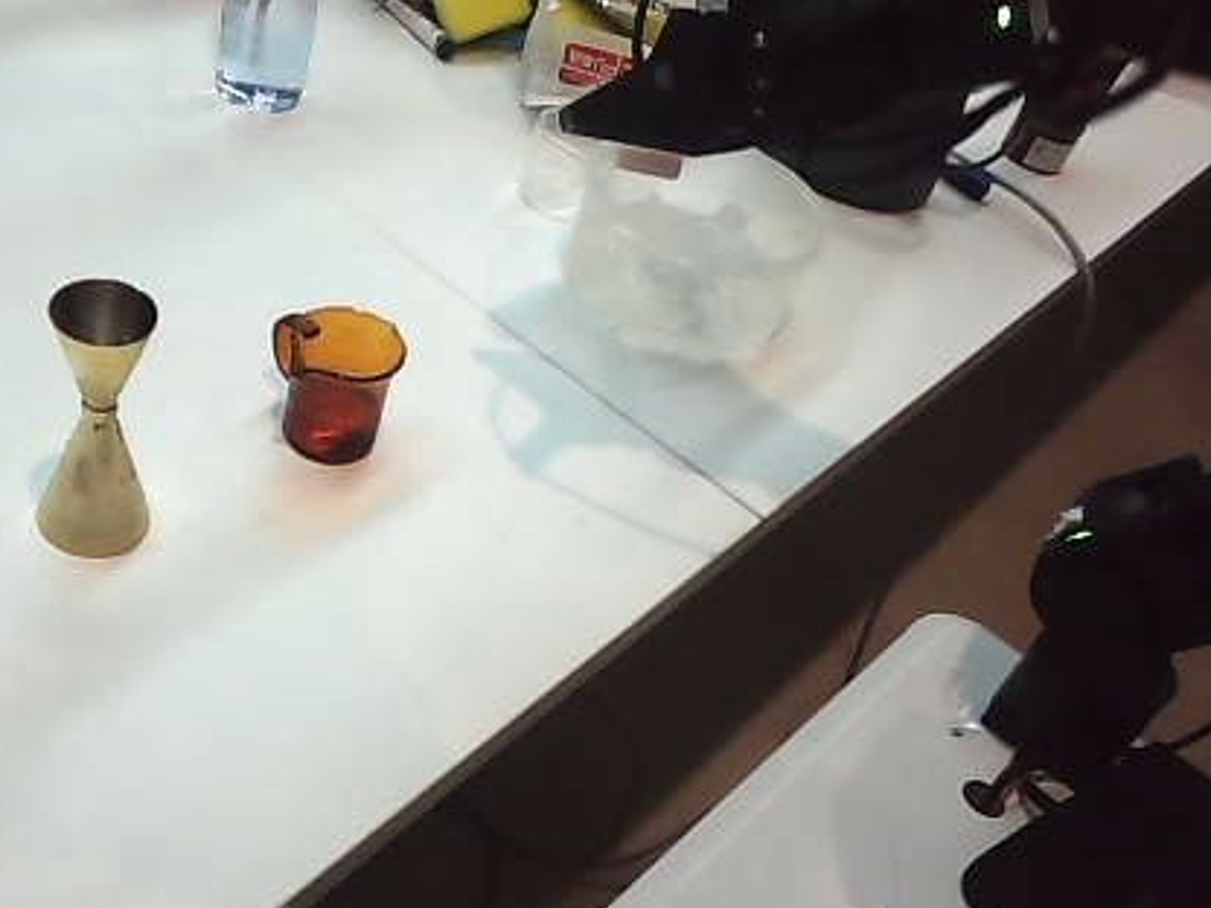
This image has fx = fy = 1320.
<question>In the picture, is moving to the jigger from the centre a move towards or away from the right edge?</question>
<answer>Away from</answer>
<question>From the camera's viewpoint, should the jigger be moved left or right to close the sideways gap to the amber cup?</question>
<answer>Right</answer>
